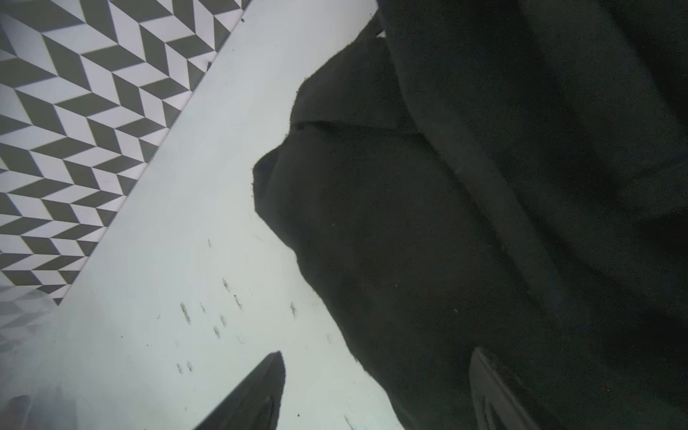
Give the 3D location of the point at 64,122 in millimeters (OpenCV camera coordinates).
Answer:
(-275, -86, 237)

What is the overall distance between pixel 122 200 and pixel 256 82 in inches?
9.59

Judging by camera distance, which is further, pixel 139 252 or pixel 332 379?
pixel 139 252

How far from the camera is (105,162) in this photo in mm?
280

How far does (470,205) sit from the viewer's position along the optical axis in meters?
0.098

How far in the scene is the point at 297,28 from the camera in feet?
0.699

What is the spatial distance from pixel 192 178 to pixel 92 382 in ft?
0.752

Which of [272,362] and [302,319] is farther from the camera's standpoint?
[302,319]

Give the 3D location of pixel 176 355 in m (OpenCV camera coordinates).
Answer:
(-0.150, 0.116, 0.216)

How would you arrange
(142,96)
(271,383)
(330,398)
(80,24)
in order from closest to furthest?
(271,383) < (330,398) < (80,24) < (142,96)

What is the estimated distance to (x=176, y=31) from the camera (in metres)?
0.235

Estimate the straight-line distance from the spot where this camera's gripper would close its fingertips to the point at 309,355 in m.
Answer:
0.073

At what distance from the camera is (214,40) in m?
0.255

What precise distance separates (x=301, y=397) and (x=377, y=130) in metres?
0.155

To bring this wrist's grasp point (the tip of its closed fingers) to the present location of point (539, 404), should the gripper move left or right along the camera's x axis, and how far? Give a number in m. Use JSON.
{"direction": "right", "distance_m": 0.043}

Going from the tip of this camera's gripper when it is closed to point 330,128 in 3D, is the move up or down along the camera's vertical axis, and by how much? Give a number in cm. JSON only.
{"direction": "up", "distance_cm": 9.3}

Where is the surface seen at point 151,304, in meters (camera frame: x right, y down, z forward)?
(-0.198, 0.084, 0.246)

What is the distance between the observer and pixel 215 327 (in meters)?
0.203

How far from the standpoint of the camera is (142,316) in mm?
247

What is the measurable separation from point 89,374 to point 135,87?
292 millimetres

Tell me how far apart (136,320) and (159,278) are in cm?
4.7

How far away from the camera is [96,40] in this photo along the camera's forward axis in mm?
210

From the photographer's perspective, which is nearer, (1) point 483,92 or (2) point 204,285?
(1) point 483,92

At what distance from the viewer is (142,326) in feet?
0.800

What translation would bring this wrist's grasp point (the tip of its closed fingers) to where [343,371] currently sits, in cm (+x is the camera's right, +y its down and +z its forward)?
(-0.5, 3.5, 4.8)

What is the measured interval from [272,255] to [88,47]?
238 millimetres

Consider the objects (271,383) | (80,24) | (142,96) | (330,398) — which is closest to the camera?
(271,383)
